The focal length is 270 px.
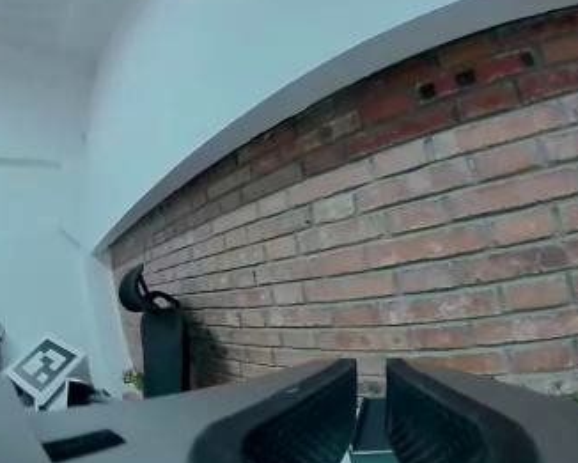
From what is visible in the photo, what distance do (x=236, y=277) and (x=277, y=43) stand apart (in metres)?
0.640

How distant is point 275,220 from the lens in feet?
2.361

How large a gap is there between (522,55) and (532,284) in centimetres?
41.6

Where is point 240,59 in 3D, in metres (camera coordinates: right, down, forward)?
(-0.131, -0.389, 0.575)

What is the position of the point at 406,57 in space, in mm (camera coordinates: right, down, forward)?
(200, -331, 412)

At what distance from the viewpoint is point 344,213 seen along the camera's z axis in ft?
1.868

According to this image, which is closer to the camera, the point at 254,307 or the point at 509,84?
the point at 509,84

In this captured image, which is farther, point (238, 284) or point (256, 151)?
point (238, 284)

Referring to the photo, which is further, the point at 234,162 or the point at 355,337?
the point at 234,162

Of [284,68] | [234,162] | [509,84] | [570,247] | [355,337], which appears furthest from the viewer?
[234,162]

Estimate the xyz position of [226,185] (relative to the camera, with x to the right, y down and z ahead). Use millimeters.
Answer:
(-202, -144, 874)

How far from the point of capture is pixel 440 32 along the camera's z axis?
335 mm

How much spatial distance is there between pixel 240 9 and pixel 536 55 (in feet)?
2.206

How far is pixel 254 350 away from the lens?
0.815m

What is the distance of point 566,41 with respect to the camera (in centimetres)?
23.6

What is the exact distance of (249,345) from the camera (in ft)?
2.726

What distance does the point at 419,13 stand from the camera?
302 mm

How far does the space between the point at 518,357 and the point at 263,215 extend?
2.232 feet

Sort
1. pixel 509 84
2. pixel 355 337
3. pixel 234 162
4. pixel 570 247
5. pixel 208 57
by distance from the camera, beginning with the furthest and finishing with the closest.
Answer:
pixel 234 162 > pixel 208 57 > pixel 355 337 > pixel 509 84 > pixel 570 247

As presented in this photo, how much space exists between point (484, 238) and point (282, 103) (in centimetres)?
48.7

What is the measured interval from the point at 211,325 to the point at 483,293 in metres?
0.891

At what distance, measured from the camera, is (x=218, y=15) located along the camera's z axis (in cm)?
64.5

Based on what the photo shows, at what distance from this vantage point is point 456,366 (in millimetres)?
404
